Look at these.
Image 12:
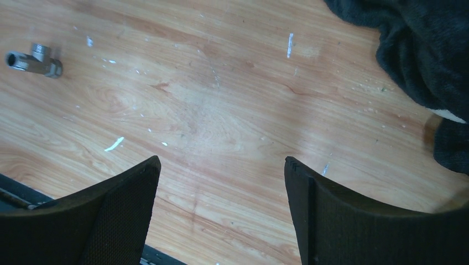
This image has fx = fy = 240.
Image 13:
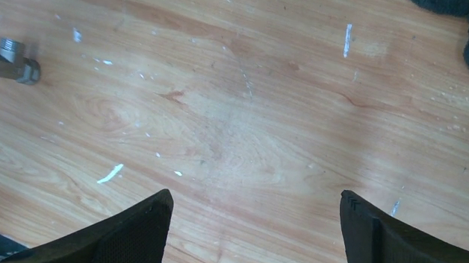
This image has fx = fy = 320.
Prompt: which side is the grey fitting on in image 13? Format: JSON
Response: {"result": "left"}

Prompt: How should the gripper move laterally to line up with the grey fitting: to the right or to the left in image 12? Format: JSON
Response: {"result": "left"}

